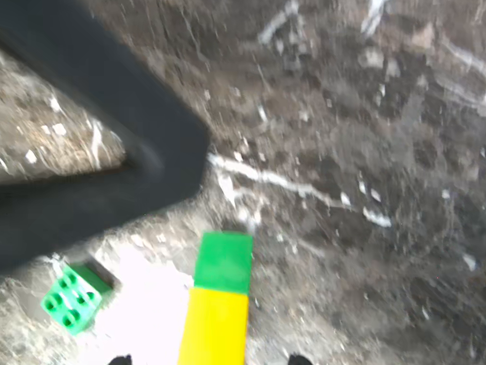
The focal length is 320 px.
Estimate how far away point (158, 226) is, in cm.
23.2
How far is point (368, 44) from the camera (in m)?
0.23
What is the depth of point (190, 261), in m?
0.23
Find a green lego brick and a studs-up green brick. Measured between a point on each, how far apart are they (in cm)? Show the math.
Green lego brick: at (225, 269), depth ≈ 18.2 cm
Studs-up green brick: at (72, 301), depth ≈ 21.6 cm
Gap across the image ≈ 10.4 cm
Depth gap = 21.6 − 18.2 = 3.4 cm
Straight-line distance = √(gap across the image² + depth gap²) = √(10.4² + 3.4²) = 10.9 cm
